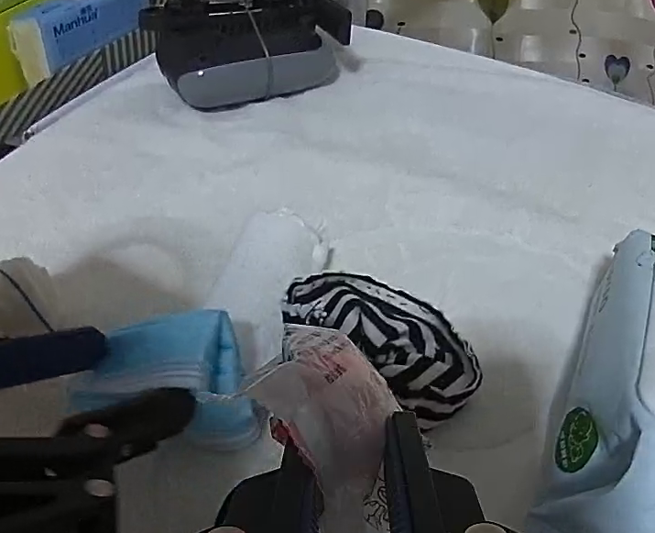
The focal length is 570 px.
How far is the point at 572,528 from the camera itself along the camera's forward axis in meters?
0.144

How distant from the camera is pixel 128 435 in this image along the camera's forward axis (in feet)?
0.527

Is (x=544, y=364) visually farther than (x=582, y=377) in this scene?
Yes

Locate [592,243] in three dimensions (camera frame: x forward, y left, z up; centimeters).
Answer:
(29.4, -14.9, 1.4)

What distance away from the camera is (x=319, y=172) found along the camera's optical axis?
0.352 meters

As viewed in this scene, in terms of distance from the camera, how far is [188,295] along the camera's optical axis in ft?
0.915

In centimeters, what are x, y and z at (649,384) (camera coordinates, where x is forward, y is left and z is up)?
(14.8, -9.7, -3.5)

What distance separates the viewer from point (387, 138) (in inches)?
14.91

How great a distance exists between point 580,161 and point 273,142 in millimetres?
211

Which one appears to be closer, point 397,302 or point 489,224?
point 397,302

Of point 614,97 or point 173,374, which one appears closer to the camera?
point 173,374

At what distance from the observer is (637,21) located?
0.511 meters

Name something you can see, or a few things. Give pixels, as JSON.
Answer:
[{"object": "crinkly clear red-printed packet", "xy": [337, 398]}]

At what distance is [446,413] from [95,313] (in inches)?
7.09

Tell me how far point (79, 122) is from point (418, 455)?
1.412 feet

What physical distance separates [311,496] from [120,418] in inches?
3.82

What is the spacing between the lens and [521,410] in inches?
8.71

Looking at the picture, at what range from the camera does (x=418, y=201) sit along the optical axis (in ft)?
1.070
